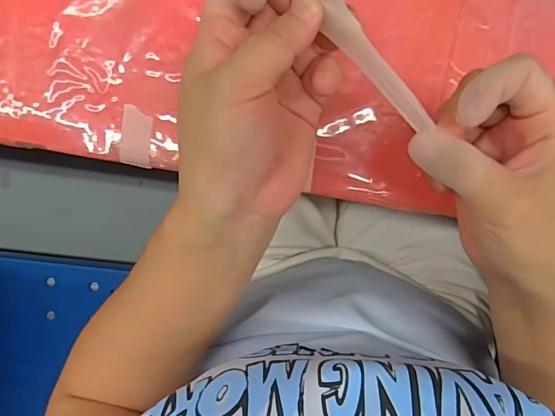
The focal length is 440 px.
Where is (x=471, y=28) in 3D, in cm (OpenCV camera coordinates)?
(12.2, -10.9, 28.4)

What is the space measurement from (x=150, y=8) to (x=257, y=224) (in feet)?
0.520

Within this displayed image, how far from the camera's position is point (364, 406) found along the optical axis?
204 mm

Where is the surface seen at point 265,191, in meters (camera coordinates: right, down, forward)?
(-0.005, -0.006, 0.217)

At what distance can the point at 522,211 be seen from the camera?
202 mm

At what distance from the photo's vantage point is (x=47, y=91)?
29.4 centimetres

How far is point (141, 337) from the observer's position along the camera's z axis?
26.7 cm

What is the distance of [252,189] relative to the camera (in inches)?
8.36

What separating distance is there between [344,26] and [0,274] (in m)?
0.916

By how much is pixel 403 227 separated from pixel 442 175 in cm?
26.7

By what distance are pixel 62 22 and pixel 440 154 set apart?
24.2 centimetres

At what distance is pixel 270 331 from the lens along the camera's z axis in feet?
1.109

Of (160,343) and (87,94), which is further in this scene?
(87,94)

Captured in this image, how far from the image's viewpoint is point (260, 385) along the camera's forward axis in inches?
8.41

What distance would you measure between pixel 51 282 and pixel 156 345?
2.374ft

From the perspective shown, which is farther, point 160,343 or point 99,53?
point 99,53

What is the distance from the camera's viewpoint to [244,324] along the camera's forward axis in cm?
34.4

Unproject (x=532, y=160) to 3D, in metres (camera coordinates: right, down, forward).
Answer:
(0.122, -0.021, 0.206)

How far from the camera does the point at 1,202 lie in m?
1.129

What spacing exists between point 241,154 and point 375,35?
0.138 metres

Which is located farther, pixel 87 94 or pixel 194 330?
pixel 87 94
